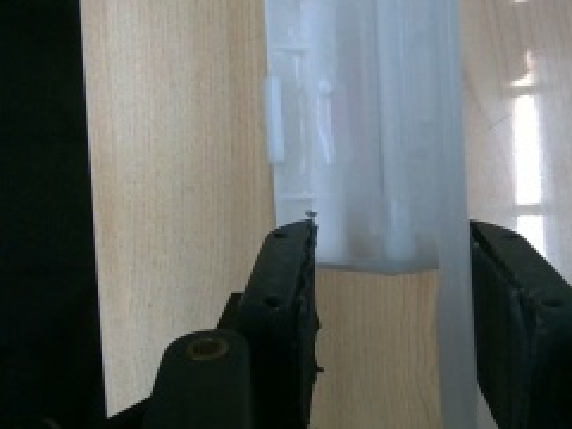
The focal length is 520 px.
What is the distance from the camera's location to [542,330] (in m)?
0.068

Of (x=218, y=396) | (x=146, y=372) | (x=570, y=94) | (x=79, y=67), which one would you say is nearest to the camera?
(x=218, y=396)

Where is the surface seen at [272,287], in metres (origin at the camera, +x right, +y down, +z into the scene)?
(-0.002, 0.011, 0.081)

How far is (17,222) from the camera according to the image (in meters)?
0.220

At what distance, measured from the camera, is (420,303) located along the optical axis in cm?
16.4

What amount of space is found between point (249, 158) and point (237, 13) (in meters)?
0.049

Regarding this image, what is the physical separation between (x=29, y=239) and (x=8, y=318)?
0.112 feet

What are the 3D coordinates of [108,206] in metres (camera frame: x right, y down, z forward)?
(-0.060, -0.003, 0.187)

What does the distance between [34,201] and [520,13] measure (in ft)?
0.635

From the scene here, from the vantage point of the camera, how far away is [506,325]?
0.254 ft

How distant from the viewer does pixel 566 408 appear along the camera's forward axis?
6.9 centimetres

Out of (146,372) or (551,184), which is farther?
(146,372)

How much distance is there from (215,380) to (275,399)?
0.016 metres

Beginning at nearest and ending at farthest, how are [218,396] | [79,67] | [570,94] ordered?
1. [218,396]
2. [570,94]
3. [79,67]

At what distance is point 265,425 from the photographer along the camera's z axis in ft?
0.259

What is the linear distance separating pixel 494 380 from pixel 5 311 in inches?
8.12

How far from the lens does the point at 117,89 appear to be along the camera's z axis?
0.614ft

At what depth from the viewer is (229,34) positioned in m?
0.179

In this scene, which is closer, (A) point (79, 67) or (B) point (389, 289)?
(B) point (389, 289)

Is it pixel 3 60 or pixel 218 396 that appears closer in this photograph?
pixel 218 396

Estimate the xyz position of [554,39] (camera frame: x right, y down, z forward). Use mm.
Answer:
(85, -55, 156)

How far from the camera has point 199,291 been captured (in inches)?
7.11

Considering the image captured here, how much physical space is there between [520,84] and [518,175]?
0.029 meters
